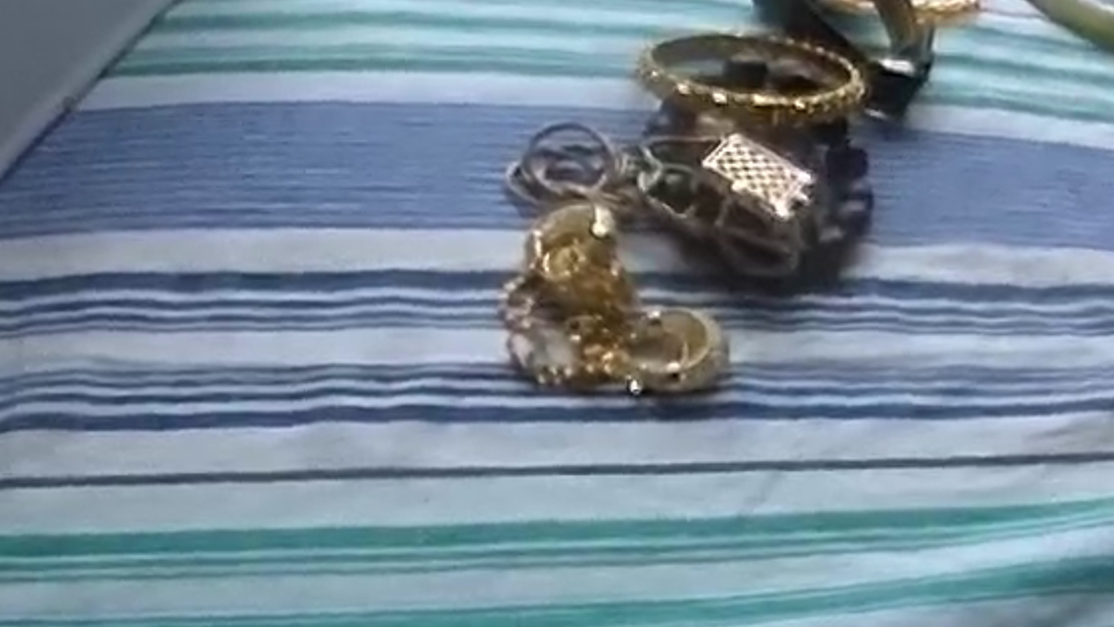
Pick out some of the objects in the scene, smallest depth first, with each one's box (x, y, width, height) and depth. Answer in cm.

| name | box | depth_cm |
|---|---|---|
| gold jewelry | [499, 202, 228, 197] | 29.3 |
| gold jewelry | [635, 32, 231, 94] | 33.8 |

